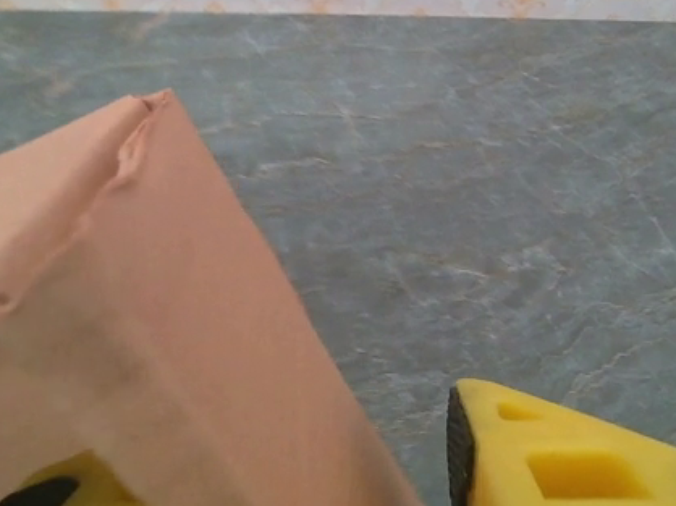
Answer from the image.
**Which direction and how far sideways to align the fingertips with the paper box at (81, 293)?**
2.4 centimetres left

